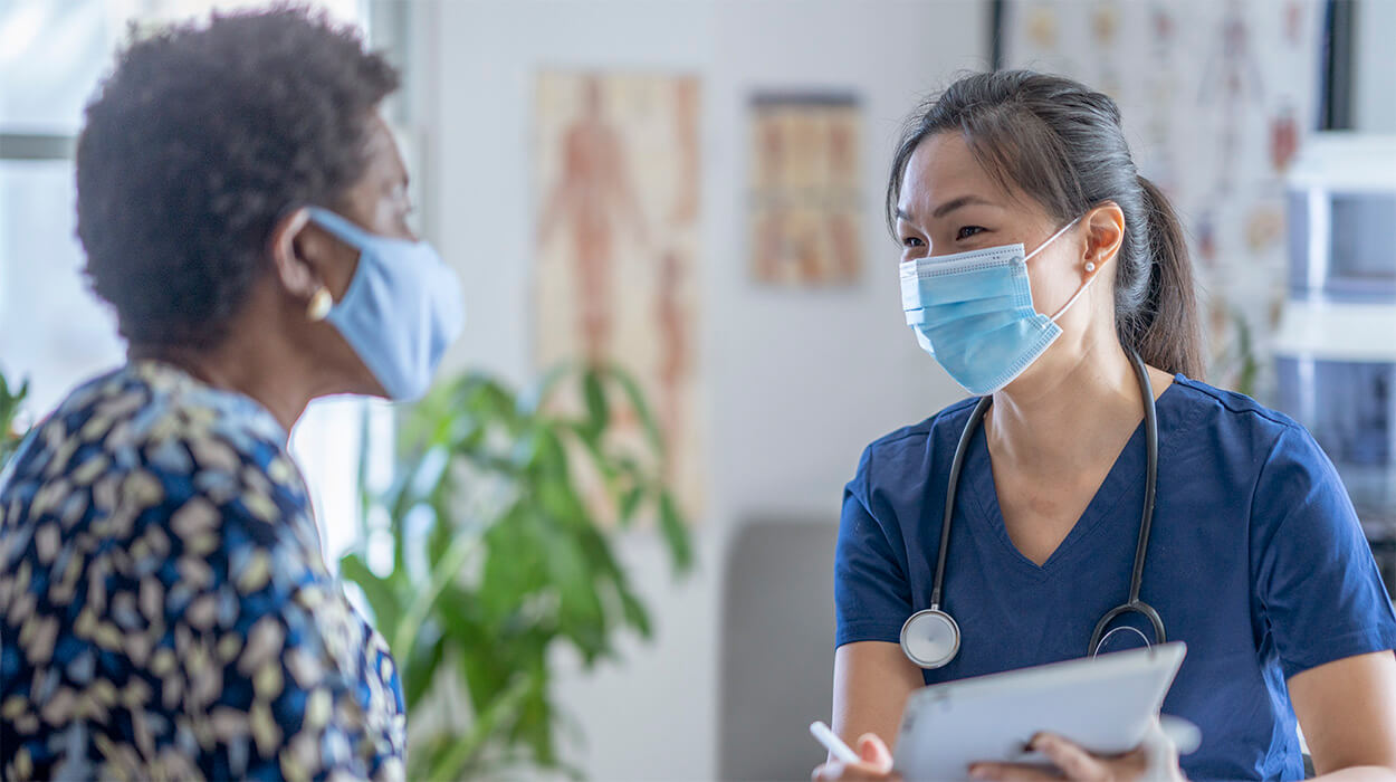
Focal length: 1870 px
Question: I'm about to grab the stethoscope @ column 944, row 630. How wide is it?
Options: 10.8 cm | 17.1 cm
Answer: 17.1 cm

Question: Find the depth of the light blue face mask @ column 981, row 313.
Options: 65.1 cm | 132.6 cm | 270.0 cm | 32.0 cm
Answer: 132.6 cm

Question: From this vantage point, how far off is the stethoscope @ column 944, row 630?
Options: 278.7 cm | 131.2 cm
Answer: 131.2 cm

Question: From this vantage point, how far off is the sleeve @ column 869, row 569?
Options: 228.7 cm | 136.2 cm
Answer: 136.2 cm

